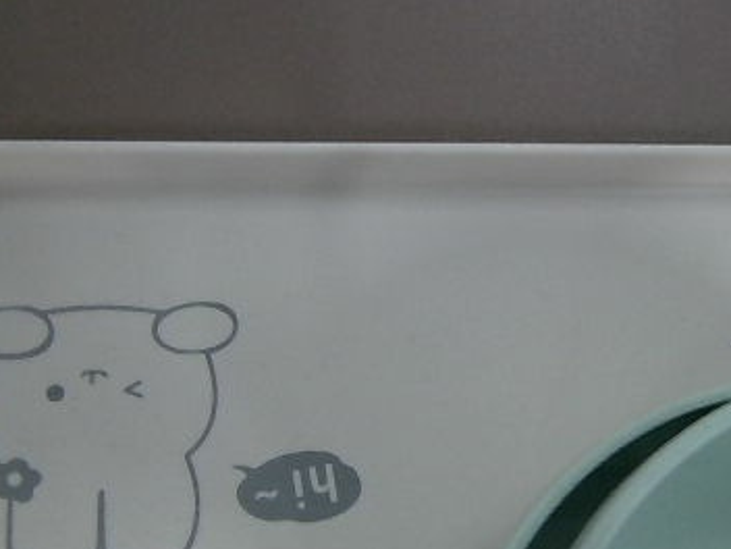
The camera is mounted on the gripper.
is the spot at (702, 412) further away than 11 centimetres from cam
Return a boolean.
true
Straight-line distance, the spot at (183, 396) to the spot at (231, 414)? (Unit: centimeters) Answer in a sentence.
Taking depth into account, the spot at (183, 396) and the spot at (231, 414) are 1.2 centimetres apart.
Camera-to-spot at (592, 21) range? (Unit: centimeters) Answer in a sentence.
The camera is separated from the spot at (592, 21) by 24.8 centimetres.
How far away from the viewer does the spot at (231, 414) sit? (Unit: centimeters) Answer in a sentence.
The spot at (231, 414) has a depth from the camera of 22.9 centimetres.
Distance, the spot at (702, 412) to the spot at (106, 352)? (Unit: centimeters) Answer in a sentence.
The distance of the spot at (702, 412) from the spot at (106, 352) is about 14.5 centimetres.
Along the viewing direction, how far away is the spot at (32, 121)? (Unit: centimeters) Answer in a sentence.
The spot at (32, 121) has a depth from the camera of 23.6 centimetres.
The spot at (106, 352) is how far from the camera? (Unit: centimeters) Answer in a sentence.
The image puts the spot at (106, 352) at a depth of 23.0 centimetres.
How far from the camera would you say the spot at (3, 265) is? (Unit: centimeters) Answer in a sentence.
Looking through the camera, the spot at (3, 265) is about 23.1 centimetres away.
